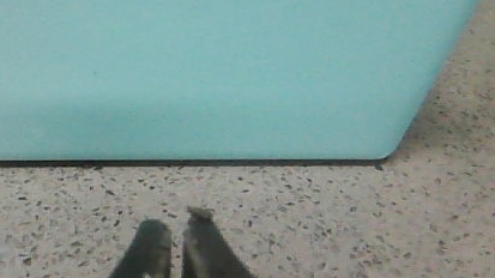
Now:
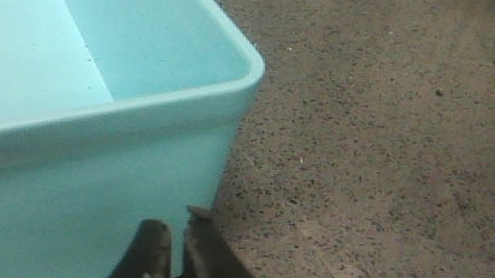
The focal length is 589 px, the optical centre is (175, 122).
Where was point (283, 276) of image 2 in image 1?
out of view
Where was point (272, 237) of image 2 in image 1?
[483, 152]
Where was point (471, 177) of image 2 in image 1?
out of view
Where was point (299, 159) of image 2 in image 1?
out of view
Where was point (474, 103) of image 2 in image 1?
out of view
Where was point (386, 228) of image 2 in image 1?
out of view
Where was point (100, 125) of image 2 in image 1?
out of view
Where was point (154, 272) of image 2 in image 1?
on the gripper
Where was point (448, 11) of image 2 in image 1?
out of view
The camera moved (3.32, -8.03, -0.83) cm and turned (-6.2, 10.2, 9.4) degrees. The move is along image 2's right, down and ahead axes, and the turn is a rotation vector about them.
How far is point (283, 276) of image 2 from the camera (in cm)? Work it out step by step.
Same point in image 1: out of view, so can't triangulate
Depth by eye ≈ 24.2 cm
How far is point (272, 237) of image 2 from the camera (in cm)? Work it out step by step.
Same point in image 1: (483, 152)
Lens distortion: small
Corrected for the turn = (483, 152) rotated by (6.2, -10.2, -9.4) degrees = (357, 49)
Parallax in y = 49 − 237 = -188 px
Pixels from centre = 49 − 122 = -73 px
Depth = (focal length × move down − pixels from centre × move ahead) / parallax = (589 × (-8.03) − (-73) × (-0.83)) / (-188) = (-4729.67 − 60.59) / (-188) = -4790.26 / (-188) = 25.5 cm
